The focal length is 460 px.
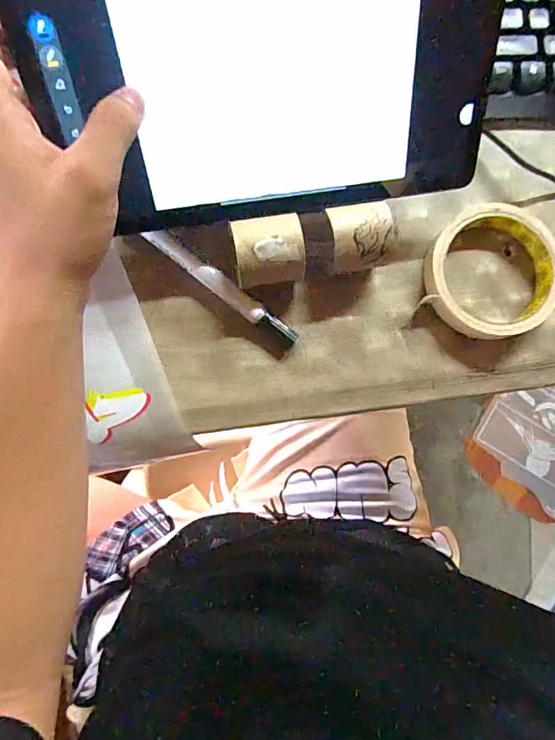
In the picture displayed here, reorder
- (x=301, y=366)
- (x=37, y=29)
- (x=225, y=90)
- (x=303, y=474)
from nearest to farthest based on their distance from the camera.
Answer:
(x=37, y=29), (x=225, y=90), (x=301, y=366), (x=303, y=474)

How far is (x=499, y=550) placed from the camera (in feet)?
3.64

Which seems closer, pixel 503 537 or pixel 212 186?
pixel 212 186

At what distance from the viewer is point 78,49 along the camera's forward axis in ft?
0.72

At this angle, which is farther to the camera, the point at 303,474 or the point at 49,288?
the point at 303,474

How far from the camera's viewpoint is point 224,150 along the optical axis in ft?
0.89

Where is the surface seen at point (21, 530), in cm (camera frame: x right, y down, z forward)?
(-13.2, 8.2, 24.0)

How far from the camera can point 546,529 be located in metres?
1.12

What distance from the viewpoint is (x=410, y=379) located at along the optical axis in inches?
12.81

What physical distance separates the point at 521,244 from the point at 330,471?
0.29m

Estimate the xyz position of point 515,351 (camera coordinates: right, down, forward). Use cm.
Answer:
(17.0, -1.3, 32.5)

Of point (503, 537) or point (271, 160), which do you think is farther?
point (503, 537)

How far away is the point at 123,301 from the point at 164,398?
7.0 centimetres

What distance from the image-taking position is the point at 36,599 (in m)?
0.24

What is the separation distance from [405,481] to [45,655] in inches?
15.10

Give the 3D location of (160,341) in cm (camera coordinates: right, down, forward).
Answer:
(-7.9, -1.9, 31.0)

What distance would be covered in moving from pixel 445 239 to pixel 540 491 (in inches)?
40.96

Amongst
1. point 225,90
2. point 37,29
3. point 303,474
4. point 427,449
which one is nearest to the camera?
point 37,29

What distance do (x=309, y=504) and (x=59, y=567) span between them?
0.964 feet

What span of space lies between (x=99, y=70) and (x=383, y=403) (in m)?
0.26

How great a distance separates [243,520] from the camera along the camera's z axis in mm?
476

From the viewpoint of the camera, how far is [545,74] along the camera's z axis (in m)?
0.32

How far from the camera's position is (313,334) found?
1.051 feet
